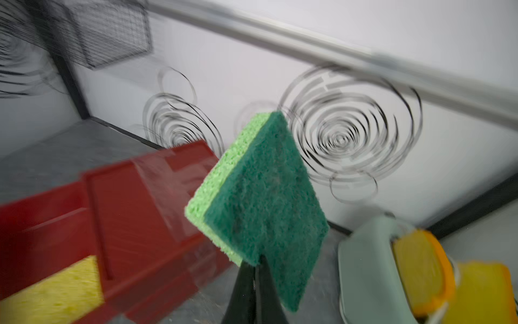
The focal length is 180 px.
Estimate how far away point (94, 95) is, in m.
0.665
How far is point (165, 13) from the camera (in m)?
0.429
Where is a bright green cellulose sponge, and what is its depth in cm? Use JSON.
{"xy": [243, 223], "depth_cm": 7.9}
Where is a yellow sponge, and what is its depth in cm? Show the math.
Pixel: (425, 269)
Opposite edges: (401, 280), (449, 262)
Span in the image = √((449 − 401)² + (280 − 262)²) = 51 px
Real span ≈ 7.8 cm
Distance from the camera = focal length × real span / span in the image = 180 × 7.8 / 51 = 27.5 cm
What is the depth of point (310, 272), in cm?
12.8
